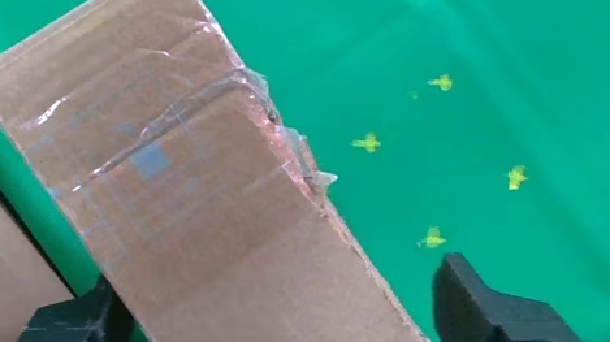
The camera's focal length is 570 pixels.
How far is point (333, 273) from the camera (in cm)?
12.5
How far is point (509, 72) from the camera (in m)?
0.38
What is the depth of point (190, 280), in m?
0.12
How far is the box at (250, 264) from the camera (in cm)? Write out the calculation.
True size ≈ 4.9 cm
Edge pixels: (148, 336), (333, 207)
Apparent size = sqrt((333 - 148)^2 + (336 - 207)^2) = 226 px
Distance = focal length * true size / apparent size = 570 * 4.9 / 226 = 12.4 cm
